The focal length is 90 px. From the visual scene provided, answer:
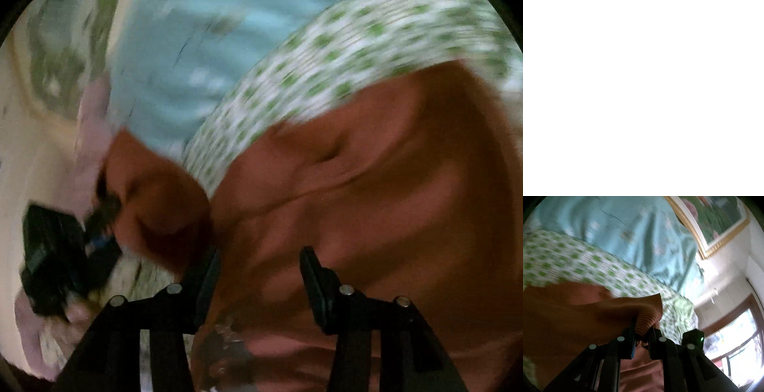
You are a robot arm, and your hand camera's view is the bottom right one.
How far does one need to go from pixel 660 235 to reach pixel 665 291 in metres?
0.315

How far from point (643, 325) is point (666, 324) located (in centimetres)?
42.1

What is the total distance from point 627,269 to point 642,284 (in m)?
0.106

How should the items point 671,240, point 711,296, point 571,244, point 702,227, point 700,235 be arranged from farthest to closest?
point 711,296, point 700,235, point 702,227, point 671,240, point 571,244

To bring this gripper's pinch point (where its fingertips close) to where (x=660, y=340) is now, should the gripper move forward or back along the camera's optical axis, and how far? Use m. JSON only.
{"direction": "back", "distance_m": 0.054}

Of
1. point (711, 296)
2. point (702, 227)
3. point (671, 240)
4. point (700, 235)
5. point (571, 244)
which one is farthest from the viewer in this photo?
point (711, 296)

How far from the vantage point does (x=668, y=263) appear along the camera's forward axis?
40.6 centimetres

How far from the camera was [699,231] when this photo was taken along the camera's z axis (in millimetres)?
445

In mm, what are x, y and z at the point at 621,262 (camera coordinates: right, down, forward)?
(-80, -142, 355)

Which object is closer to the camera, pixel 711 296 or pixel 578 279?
pixel 578 279

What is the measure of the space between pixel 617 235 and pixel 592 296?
8.89 inches

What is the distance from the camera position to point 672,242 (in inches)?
13.69

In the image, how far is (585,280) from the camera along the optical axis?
9.96 inches

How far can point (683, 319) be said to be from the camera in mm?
689

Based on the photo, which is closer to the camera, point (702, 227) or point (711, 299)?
point (702, 227)

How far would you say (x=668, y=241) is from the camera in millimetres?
333

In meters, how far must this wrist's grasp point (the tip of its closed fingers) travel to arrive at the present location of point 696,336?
0.144

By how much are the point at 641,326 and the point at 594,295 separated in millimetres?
225

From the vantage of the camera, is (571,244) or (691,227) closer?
(571,244)

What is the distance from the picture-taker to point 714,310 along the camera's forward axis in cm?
143.2

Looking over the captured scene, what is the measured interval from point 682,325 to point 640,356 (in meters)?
0.486

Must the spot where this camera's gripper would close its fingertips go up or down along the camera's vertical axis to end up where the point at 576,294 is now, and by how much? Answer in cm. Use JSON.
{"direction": "up", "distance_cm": 4.2}

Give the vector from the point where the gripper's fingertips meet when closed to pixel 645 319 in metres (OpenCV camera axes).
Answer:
(0.005, -0.009, -0.025)

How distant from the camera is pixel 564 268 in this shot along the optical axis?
0.203 metres

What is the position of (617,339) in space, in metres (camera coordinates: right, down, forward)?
(-0.022, 0.039, 0.077)

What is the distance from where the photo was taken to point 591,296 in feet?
0.832

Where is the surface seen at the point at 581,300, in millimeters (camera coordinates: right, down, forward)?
(-170, 9, 225)
